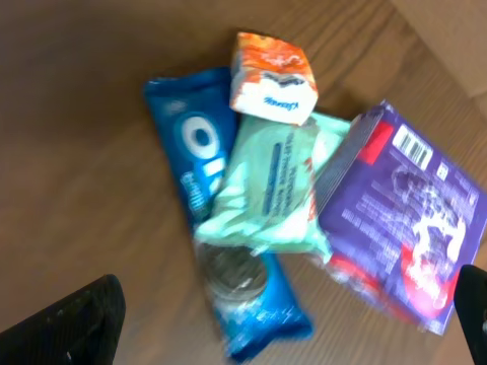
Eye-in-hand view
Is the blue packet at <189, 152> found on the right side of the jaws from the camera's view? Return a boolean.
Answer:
False
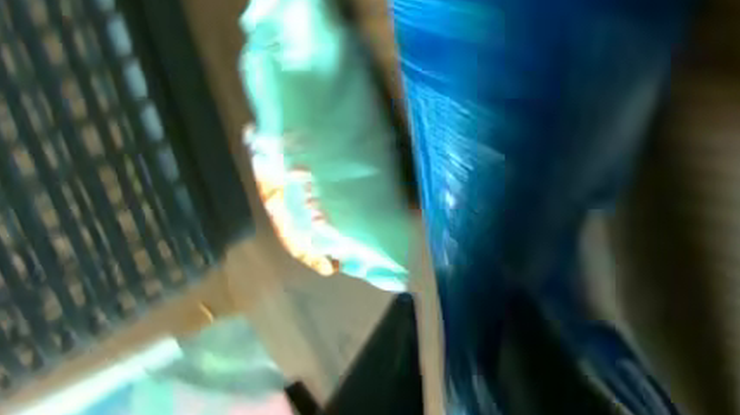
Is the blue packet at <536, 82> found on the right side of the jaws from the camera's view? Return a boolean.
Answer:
True
